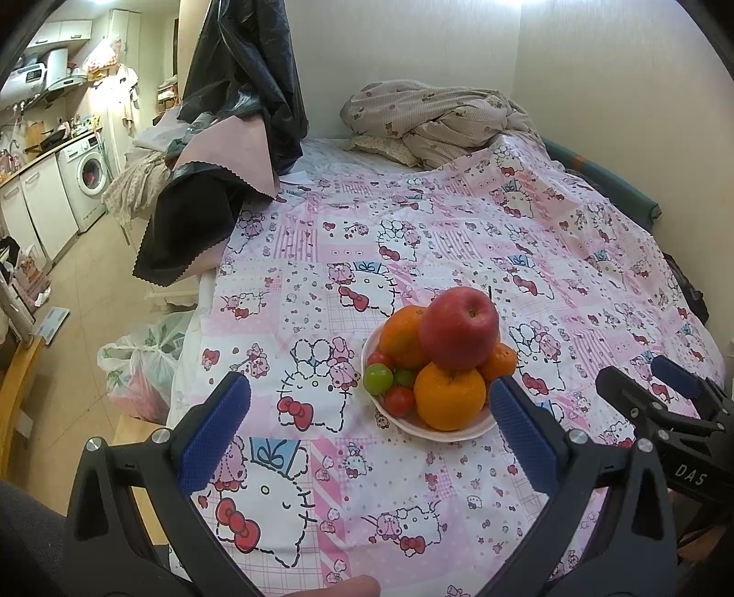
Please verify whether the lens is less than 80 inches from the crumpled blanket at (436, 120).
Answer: Yes
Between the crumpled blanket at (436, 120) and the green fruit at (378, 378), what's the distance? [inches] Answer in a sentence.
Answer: My estimate is 39.7 inches.
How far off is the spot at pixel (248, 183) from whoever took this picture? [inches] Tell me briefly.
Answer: 17.5 inches.
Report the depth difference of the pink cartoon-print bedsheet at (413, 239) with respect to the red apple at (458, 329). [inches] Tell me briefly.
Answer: Approximately 13.7 inches.
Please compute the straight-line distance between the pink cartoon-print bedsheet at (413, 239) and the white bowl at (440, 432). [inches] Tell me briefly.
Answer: Approximately 16.4 inches.
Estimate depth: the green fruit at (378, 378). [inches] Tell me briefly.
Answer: Roughly 11.3 inches.
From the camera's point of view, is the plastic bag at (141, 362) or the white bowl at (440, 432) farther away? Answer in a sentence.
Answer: The plastic bag lies farther out.
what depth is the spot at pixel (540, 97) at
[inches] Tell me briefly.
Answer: 45.4 inches or so.
